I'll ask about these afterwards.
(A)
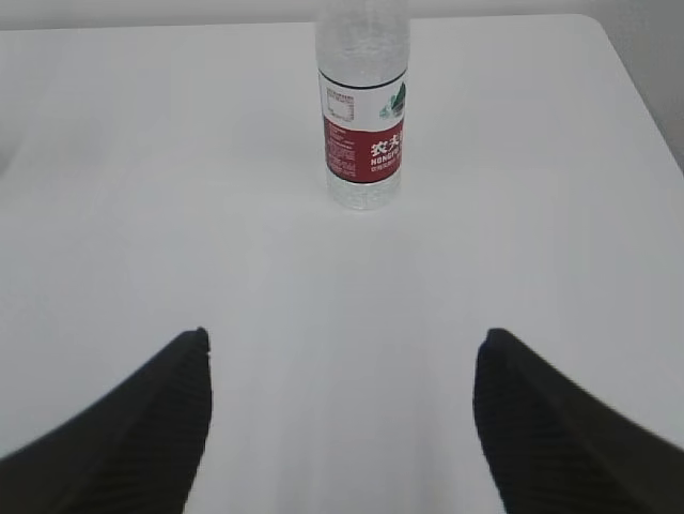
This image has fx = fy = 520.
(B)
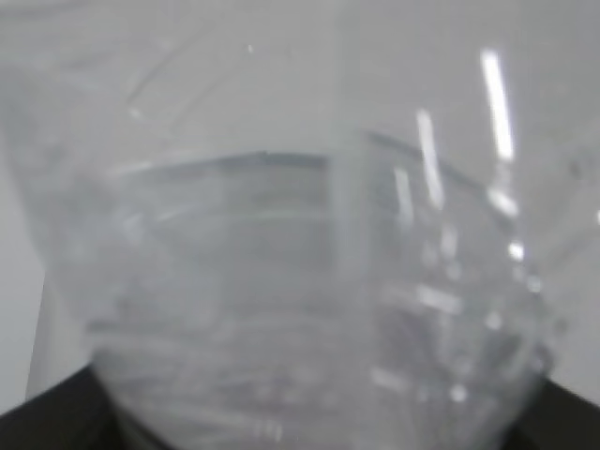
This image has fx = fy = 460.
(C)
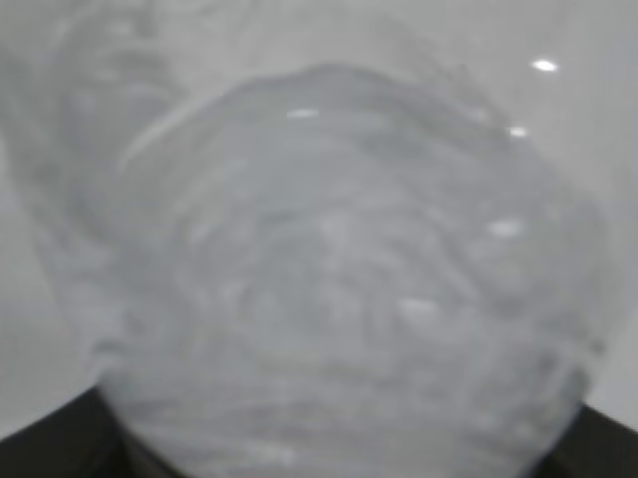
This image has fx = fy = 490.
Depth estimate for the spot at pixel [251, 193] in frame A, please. 45.5 cm
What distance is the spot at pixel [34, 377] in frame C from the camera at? 27.0 cm
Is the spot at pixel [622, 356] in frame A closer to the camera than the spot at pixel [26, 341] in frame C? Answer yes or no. no
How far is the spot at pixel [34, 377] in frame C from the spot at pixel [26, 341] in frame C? 2.2 cm
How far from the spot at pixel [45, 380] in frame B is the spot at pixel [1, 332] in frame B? 6.8 cm
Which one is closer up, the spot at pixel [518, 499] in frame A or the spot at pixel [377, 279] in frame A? the spot at pixel [518, 499] in frame A
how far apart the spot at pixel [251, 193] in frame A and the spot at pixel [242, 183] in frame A 1.5 cm
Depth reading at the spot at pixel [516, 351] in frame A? 10.3 cm
